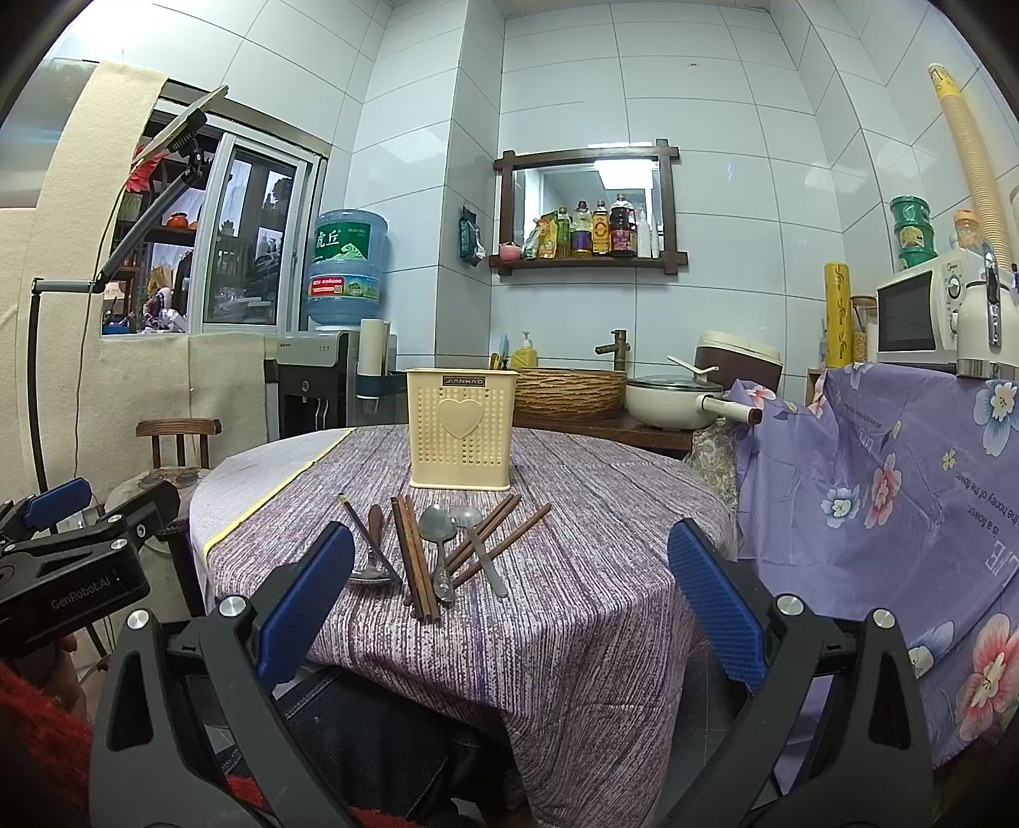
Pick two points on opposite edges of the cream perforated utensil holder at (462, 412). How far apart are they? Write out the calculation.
Actual span: about 13.1 cm
Edge pixels: (410, 428), (511, 431)
Apparent span = sqrt((511 - 410)^2 + (431 - 428)^2) = 101 px
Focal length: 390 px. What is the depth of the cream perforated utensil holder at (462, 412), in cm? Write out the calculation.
Depth = focal length * actual span / apparent span = 390 * 13.1 / 101 = 50.6 cm
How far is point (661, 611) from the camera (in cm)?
26.4
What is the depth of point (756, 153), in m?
1.09
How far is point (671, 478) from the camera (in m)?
0.57
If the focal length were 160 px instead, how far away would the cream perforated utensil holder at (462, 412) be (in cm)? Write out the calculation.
Depth = focal length * actual span / apparent span = 160 * 13.1 / 101 = 20.8 cm
